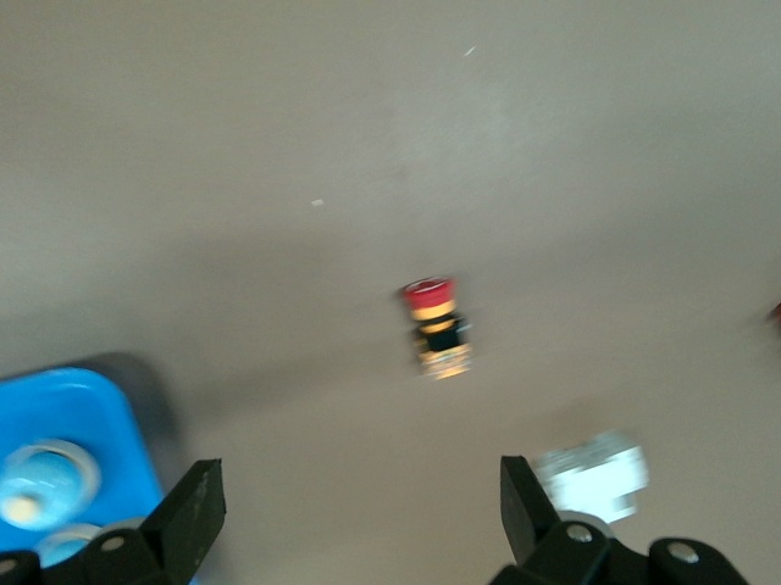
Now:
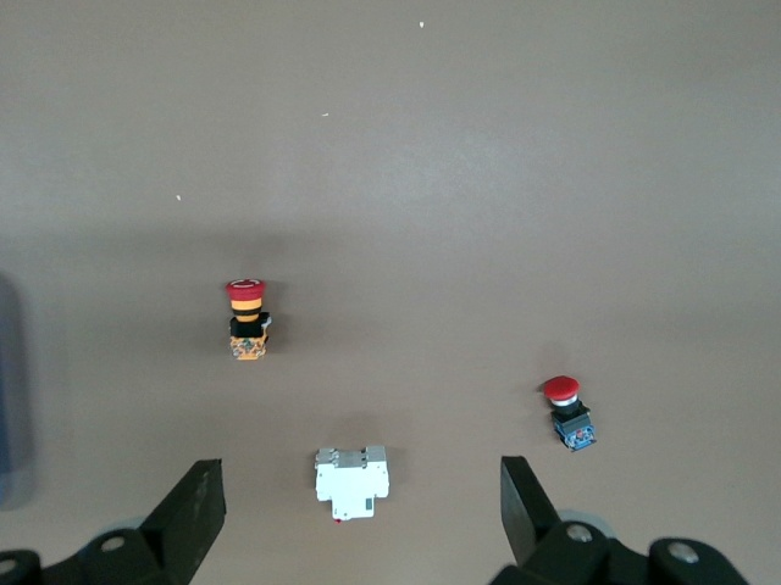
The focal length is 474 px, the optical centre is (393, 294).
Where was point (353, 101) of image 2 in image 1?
[501, 26]
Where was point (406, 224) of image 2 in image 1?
[592, 162]
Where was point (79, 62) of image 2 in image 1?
[164, 65]
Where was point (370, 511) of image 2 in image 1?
[632, 507]
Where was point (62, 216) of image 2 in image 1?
[188, 264]
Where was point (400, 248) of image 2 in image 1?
[590, 192]
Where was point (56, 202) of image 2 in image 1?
[177, 249]
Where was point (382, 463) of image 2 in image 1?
[631, 451]
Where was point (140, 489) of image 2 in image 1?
[352, 558]
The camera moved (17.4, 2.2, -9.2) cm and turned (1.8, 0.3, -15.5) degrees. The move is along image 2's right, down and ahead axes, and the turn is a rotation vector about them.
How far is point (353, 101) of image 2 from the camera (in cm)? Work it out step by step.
Same point in image 1: (501, 26)
Lens distortion: small
Corrected for the turn = (501, 26) rotated by (-1.8, -0.3, 15.5) degrees = (561, 83)
Shift in x = 561 − 353 = 208 px
Pixels from centre = 561 − 393 = 168 px
Depth = (focal length × move right − pixels from centre × move ahead) / shift = (474 × 17.4 − 168 × (-9.2)) / 208 = (8247.6 − (-1545.6)) / 208 = 9793.2 / 208 = 47.1 cm
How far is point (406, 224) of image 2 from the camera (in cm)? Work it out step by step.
Same point in image 1: (592, 162)
Lens distortion: small
Corrected for the turn = (592, 162) rotated by (-1.8, -0.3, 15.5) degrees = (614, 235)
Shift in x = 614 − 406 = 208 px
Pixels from centre = 614 − 393 = 221 px
Depth = (focal length × move right − pixels from centre × move ahead) / shift = (474 × 17.4 − 221 × (-9.2)) / 208 = (8247.6 − (-2033.2)) / 208 = 10280.8 / 208 = 49.4 cm
